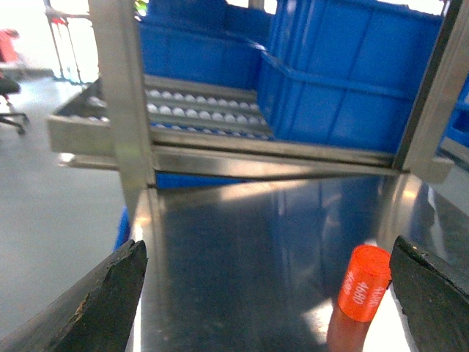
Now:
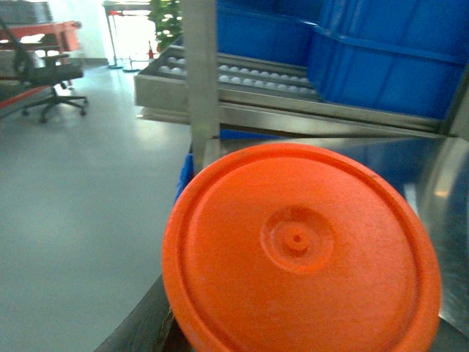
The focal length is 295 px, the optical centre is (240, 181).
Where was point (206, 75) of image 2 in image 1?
[132, 121]
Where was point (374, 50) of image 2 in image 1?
[322, 84]
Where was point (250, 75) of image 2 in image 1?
[195, 104]
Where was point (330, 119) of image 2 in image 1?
[281, 159]
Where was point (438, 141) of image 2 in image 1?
[391, 179]
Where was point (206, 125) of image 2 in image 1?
[138, 174]
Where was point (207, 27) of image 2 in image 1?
[128, 66]
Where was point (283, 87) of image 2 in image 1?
[231, 118]
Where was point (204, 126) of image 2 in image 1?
[137, 175]
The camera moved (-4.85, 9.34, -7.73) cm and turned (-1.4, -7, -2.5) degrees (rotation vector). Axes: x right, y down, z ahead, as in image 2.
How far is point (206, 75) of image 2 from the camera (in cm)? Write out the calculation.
In image 1: (132, 121)
Lens distortion: small
Corrected for the turn = (132, 121) rotated by (1.4, 7, 2.5) degrees = (174, 112)
Disparity in y = 112 - 75 = 37 px
Pixels from centre = 112 - 181 = -69 px
Depth = (focal length × move down - pixels from centre × move ahead) / disparity = (295 × 9.34 - (-69) × (-7.73)) / 37 = (2755.3 - 533.37) / 37 = 2221.93 / 37 = 60.1 cm
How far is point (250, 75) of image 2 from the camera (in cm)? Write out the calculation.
In image 1: (195, 104)
Lens distortion: small
Corrected for the turn = (195, 104) rotated by (1.4, 7, 2.5) degrees = (235, 96)
Disparity in y = 96 - 75 = 21 px
Pixels from centre = 96 - 181 = -85 px
Depth = (focal length × move down - pixels from centre × move ahead) / disparity = (295 × 9.34 - (-85) × (-7.73)) / 21 = (2755.3 - 657.05) / 21 = 2098.25 / 21 = 99.9 cm
